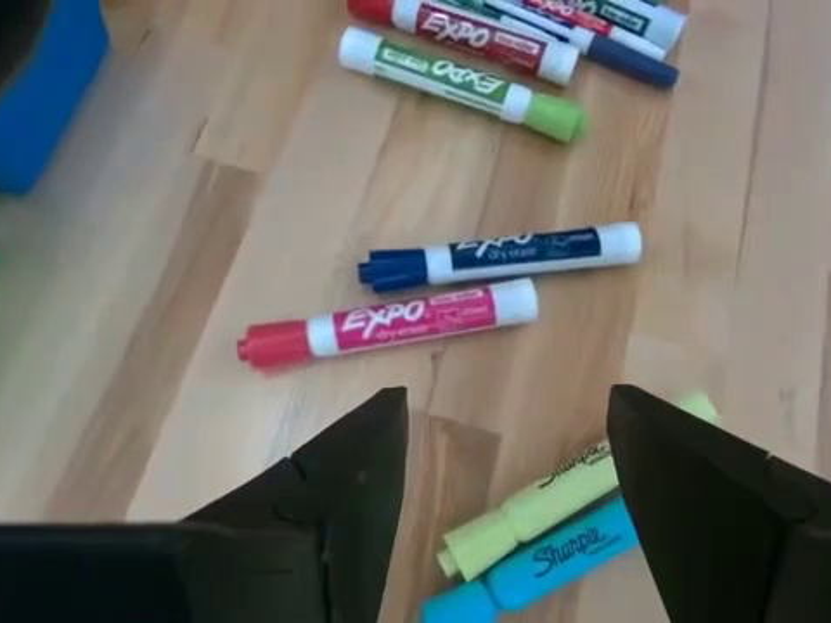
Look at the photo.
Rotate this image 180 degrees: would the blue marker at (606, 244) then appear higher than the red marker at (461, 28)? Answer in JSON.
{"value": "yes"}
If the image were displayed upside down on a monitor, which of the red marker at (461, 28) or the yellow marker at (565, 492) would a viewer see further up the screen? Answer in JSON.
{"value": "the yellow marker"}
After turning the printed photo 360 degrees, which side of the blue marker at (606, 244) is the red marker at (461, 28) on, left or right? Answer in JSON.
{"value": "left"}
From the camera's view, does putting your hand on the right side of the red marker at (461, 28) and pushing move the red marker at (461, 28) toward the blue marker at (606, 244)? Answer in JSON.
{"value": "no"}
